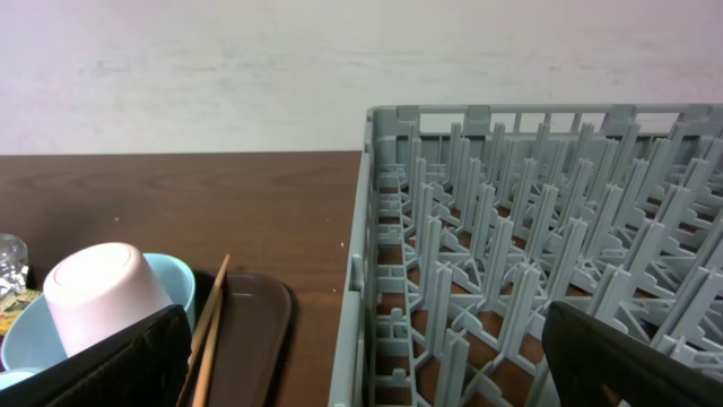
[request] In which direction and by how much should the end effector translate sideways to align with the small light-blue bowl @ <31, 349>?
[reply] 228 millimetres left
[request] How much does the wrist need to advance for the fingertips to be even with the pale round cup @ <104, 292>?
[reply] roughly 109 millimetres
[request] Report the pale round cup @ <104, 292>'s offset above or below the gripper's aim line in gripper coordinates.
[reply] 74 millimetres down
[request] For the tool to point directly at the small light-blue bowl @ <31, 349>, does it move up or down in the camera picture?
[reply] down
